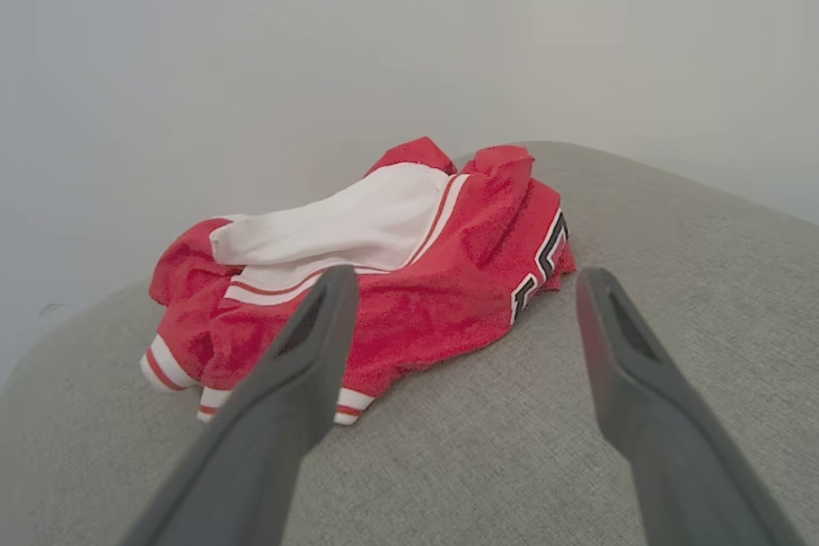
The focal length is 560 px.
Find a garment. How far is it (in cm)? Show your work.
Pixel: (448, 235)
Endpoints: (145, 373), (560, 213)
Span in pixels = √((560 - 145)² + (373 - 213)²) = 445 px
Physical span ≈ 23.9 cm
Distance = focal length × physical span / span in pixels = 560 × 23.9 / 445 = 30.1 cm
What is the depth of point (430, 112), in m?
0.878
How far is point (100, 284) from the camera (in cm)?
74.4
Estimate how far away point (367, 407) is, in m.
0.280
